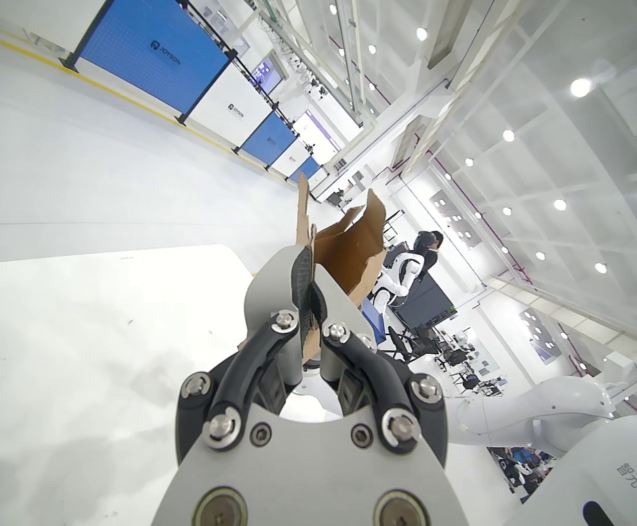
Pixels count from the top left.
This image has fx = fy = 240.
Depth difference? point x=53, y=291 vs. point x=235, y=407. A rough figure will do. Don't use digits.
Answer:
twenty-seven centimetres
If you measured straight from point x=281, y=153 to point x=458, y=477 with a ruler, what would you get? A rough figure will do. Don't use digits.
Answer:
six hundred seventy-six centimetres
Distance to point x=458, y=477 exceeds distance to point x=94, y=78 by how much? A rough figure will do. Don't use digits.
Answer:
one hundred six centimetres
Is point x=281, y=153 farther from the camera than point x=172, y=399, or is it the other way around?
Answer:
point x=281, y=153
Estimate the distance that separates point x=235, y=407 and point x=94, y=78. A rough figure will do. Don't use digits.
Answer:
three hundred forty-five centimetres
what depth is point x=543, y=98 at
A rough figure will do. Don't use digits.
Answer:
two hundred seventy-nine centimetres
Estimate the distance that separates point x=53, y=291 and point x=172, y=399. A rough figure will do. Don't use digits.
Answer:
twenty-four centimetres
